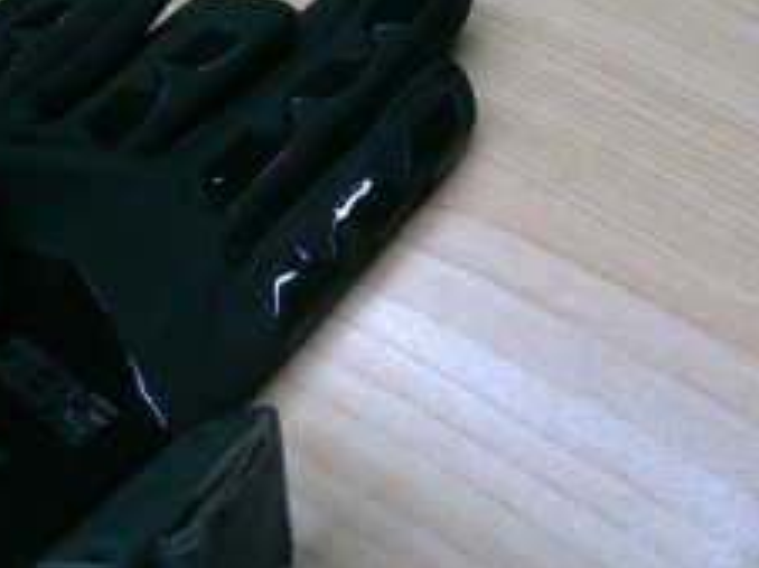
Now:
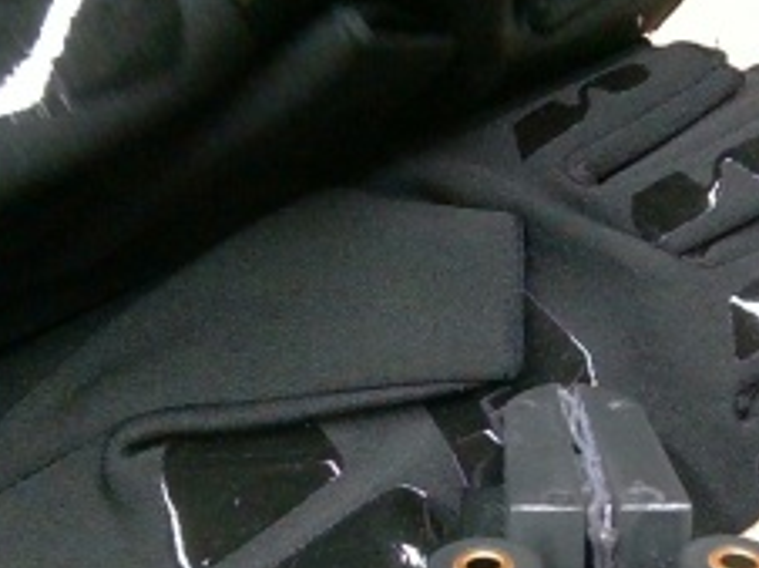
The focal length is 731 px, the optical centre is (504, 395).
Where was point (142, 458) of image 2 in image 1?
out of view
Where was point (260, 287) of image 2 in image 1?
out of view
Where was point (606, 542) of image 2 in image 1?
moved
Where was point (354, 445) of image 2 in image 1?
moved
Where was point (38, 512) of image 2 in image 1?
out of view
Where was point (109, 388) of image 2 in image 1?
out of view
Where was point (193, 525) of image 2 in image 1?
out of view
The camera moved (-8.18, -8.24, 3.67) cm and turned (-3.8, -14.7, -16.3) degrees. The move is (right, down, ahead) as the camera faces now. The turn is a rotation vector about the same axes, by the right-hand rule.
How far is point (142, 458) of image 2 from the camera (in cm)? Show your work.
Match in image 1: out of view, so can't triangulate
Estimated depth ≈ 13.4 cm
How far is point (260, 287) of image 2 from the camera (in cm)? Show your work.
Match in image 1: out of view, so can't triangulate
Estimated depth ≈ 15.7 cm
